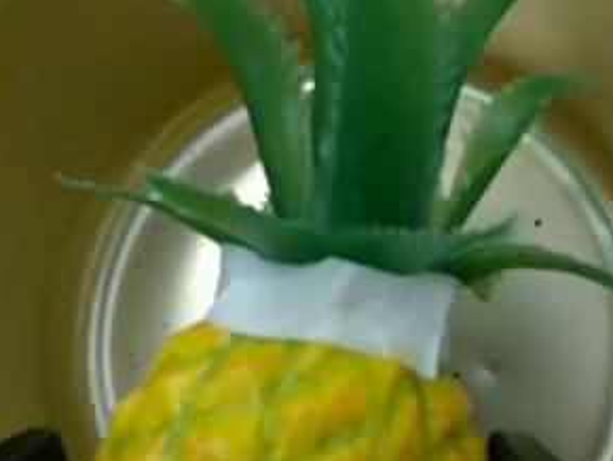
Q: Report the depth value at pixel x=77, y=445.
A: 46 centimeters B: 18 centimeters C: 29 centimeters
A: B
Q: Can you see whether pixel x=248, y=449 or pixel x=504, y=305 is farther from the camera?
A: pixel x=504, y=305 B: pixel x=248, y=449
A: A
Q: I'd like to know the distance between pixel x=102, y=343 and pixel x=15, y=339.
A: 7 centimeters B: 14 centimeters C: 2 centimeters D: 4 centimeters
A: C
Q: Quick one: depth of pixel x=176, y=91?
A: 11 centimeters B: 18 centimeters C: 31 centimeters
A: B
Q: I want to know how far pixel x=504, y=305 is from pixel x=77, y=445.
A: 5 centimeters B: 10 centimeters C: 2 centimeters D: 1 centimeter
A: B
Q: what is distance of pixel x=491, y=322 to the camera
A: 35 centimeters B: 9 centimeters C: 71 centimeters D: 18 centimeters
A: D
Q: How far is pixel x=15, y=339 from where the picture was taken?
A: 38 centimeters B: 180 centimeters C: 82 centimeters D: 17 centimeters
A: D
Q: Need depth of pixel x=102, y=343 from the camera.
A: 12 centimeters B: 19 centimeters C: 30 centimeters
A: B
